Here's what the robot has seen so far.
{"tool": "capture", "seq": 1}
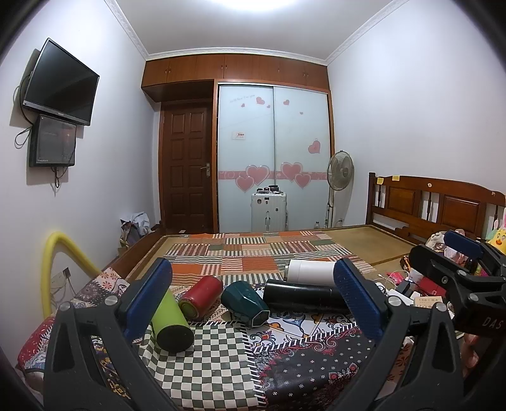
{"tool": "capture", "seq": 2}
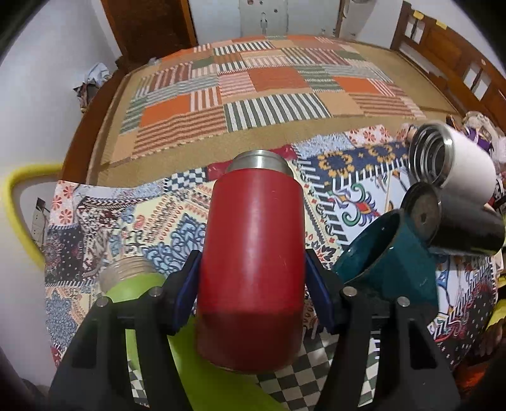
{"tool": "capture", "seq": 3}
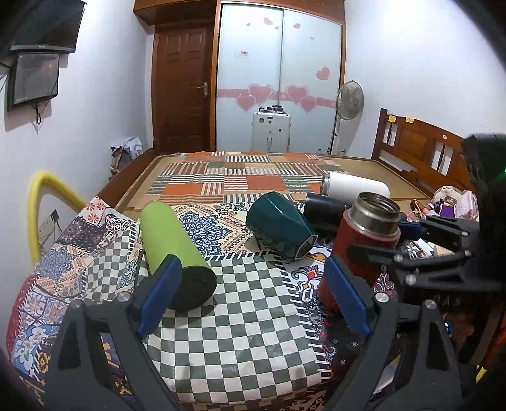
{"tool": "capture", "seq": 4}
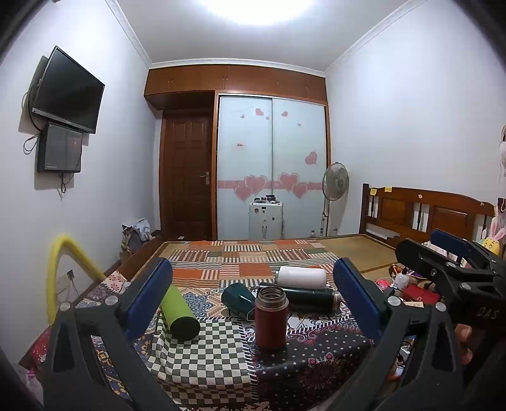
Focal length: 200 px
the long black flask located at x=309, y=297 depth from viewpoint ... 41.0 centimetres.
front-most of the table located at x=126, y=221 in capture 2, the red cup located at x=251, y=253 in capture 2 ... The red cup.
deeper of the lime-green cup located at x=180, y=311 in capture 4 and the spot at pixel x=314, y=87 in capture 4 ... The spot at pixel x=314, y=87 in capture 4.
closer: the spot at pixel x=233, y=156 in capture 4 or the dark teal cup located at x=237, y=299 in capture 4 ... The dark teal cup located at x=237, y=299 in capture 4.
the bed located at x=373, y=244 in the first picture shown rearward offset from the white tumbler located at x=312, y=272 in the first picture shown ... 80.2 centimetres.
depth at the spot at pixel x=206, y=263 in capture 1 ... 100.7 centimetres.
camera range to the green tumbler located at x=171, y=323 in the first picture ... 24.5 centimetres.
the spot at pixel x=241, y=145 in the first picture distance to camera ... 228.1 centimetres.
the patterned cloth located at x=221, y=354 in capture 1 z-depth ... 24.9 centimetres.
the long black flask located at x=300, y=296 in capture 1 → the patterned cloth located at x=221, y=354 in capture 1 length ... 19.1 centimetres.
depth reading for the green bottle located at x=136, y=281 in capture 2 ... 10.4 centimetres.
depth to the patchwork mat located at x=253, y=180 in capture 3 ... 96.3 centimetres.
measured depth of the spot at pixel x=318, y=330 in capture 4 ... 34.5 centimetres.
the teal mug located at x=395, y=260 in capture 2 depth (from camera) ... 8.1 centimetres.
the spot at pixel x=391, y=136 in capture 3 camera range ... 133.4 centimetres.
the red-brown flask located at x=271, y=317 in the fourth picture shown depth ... 28.8 centimetres.
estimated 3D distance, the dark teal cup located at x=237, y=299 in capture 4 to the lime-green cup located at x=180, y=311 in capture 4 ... 13.4 centimetres.
